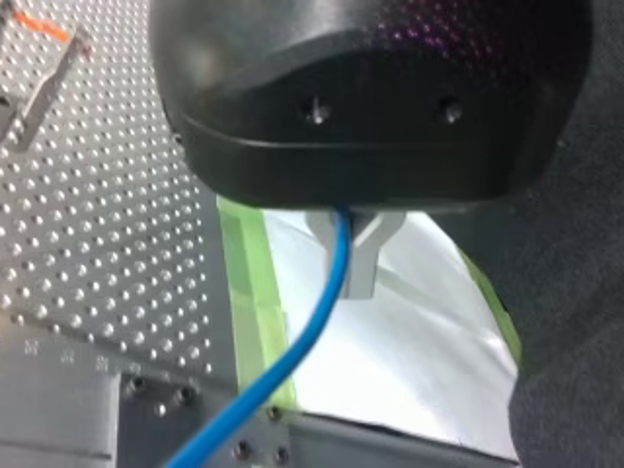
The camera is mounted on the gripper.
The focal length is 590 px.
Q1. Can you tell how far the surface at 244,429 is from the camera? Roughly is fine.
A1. 37 centimeters or so.

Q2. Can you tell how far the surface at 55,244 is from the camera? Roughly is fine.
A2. 38 centimeters or so.

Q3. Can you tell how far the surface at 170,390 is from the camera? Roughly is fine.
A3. 35 centimeters or so.

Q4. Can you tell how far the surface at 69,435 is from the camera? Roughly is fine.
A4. 30 centimeters or so.

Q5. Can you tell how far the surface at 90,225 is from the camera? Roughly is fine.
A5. 41 centimeters or so.

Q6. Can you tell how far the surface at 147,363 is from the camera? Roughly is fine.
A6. 36 centimeters or so.

